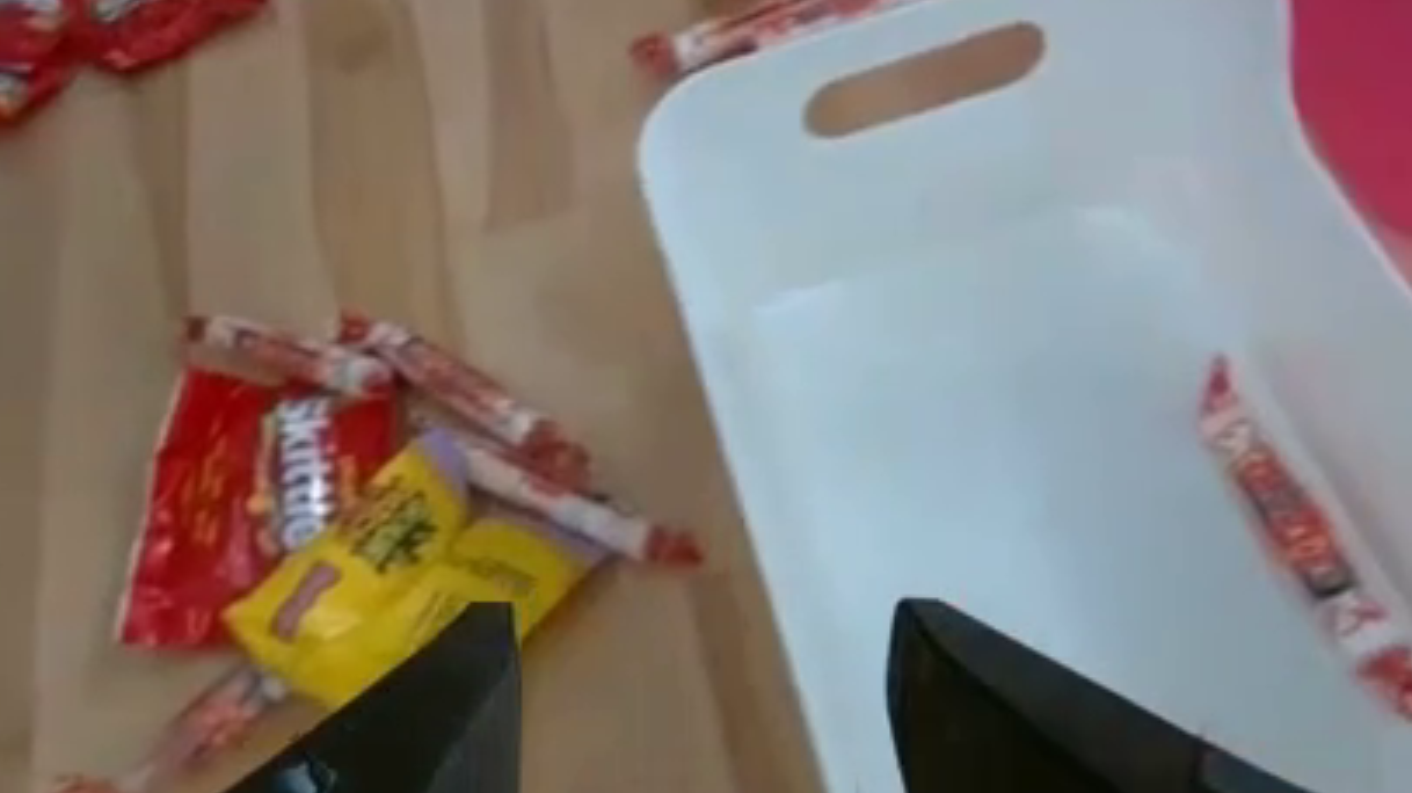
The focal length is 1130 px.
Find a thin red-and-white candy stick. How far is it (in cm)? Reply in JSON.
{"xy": [290, 356], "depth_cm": 32.4}
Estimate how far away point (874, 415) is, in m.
0.287
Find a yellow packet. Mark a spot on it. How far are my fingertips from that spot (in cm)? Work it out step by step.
Where the fingertips would meet: at (737, 666), depth ≈ 10.9 cm
Yellow packet: at (335, 582), depth ≈ 26.9 cm
Ahead = object depth - fingertip depth = 26.9 - 10.9 = 16.0 cm
Right of the fingertips ≈ -8.0 cm
Down from the fingertips ≈ 0.7 cm
Total distance = √(ahead² + right² + down²) = √(16.0² + (-8.0)² + 0.7²) = 17.9 cm
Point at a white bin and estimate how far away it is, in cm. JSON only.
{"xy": [968, 279], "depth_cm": 29.9}
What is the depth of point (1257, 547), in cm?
25.0
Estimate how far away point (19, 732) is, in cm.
29.8
